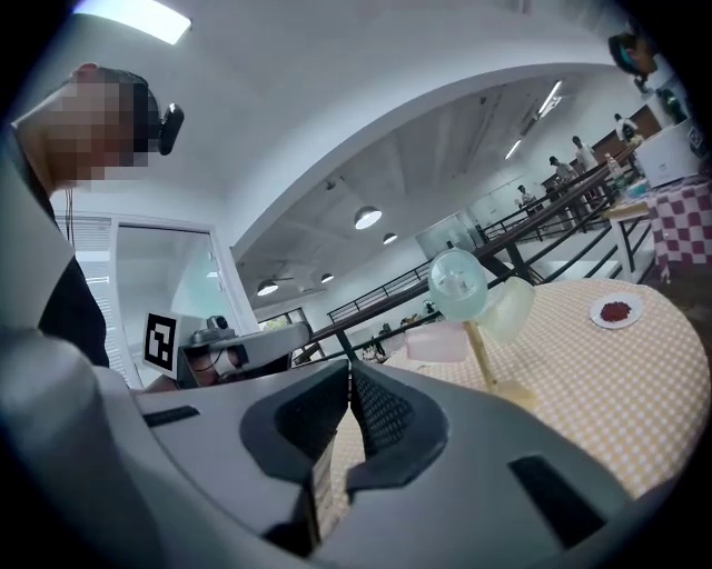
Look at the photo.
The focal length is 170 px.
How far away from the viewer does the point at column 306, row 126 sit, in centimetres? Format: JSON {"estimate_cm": 122.6}
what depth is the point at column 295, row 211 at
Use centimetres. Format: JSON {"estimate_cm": 374.2}
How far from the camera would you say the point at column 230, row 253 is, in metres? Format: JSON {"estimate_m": 1.523}
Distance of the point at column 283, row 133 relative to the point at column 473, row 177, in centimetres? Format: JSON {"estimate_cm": 700.2}
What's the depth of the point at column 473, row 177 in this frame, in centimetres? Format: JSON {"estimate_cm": 507.7}
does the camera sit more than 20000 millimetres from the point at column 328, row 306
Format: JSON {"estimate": false}
